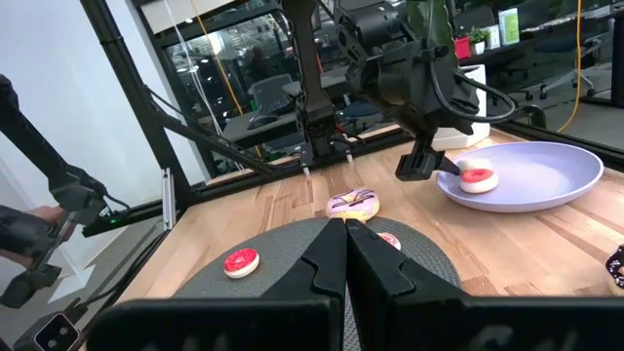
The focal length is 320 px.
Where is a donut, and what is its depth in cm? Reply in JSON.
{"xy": [354, 205], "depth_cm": 47.2}
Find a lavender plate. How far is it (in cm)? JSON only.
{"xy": [549, 172], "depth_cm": 44.2}
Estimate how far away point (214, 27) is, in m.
3.394
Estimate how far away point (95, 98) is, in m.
2.753
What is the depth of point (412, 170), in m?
0.423
